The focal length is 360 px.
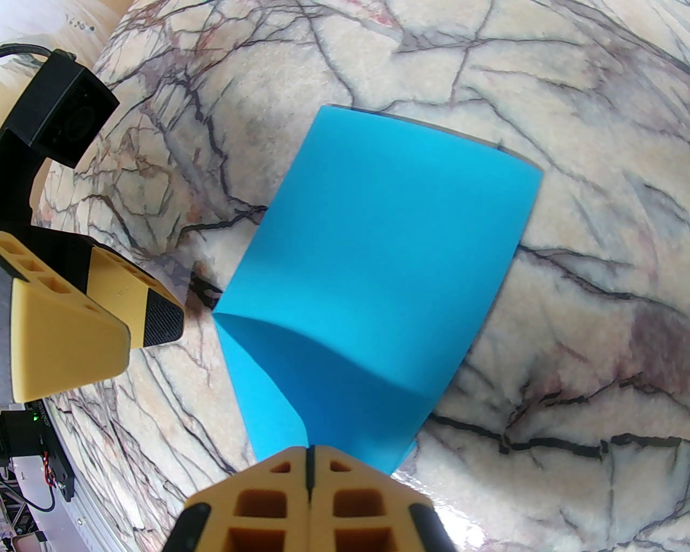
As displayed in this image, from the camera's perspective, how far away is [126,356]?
97 mm

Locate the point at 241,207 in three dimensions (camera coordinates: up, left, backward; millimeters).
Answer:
(35, 35, -172)

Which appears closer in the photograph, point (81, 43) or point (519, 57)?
point (519, 57)

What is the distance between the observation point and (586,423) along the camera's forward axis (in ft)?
0.274

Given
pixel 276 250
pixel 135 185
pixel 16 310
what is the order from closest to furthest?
pixel 16 310, pixel 276 250, pixel 135 185

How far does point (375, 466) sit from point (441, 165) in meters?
0.110

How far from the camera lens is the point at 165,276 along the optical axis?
20.0 centimetres

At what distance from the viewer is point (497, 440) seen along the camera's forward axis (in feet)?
0.328

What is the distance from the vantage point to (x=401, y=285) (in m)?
0.122

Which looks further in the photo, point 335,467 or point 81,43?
point 81,43

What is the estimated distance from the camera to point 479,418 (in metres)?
0.105

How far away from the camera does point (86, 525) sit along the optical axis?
273mm

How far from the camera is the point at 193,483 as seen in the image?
0.175m

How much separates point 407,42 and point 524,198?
8.9 centimetres

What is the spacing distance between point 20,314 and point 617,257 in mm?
176

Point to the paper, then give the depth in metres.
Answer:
[377,259], 0.128 metres

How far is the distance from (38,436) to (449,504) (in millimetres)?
454

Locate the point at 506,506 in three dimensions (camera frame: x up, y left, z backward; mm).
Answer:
(-80, -69, -93)
